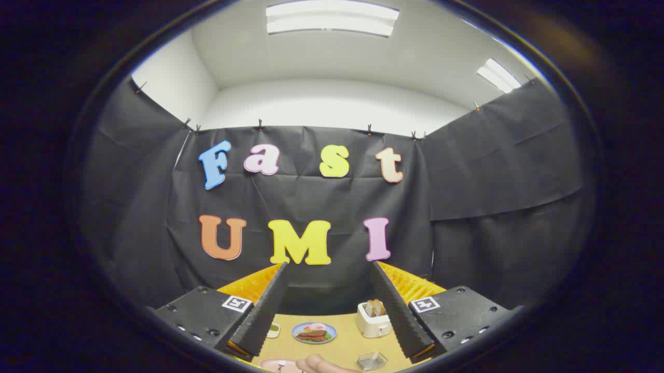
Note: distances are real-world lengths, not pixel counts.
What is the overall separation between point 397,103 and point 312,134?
168.4cm

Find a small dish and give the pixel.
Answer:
(273, 330)

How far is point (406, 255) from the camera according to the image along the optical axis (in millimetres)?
946

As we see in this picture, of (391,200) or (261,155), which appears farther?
(391,200)

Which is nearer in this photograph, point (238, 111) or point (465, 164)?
point (465, 164)

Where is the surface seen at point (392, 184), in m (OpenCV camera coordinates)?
(0.392, -0.037, 1.122)

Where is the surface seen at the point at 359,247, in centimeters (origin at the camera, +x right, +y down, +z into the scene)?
(13.4, 39.3, 93.6)

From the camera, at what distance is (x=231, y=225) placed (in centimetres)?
80.9

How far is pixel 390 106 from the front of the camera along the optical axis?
6.417 feet

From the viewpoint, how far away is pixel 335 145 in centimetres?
113.6

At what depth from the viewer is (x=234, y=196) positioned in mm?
866

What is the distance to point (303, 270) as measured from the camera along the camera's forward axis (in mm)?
825

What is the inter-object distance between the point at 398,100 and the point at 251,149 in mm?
2215

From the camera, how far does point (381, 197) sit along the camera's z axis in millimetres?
1080

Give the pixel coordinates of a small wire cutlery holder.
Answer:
(372, 360)

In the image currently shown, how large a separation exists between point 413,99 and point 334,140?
2.09 m

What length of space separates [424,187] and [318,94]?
1.84 m

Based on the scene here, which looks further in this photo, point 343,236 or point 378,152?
point 378,152

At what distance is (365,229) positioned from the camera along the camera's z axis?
982 millimetres

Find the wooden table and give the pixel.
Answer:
[347,345]
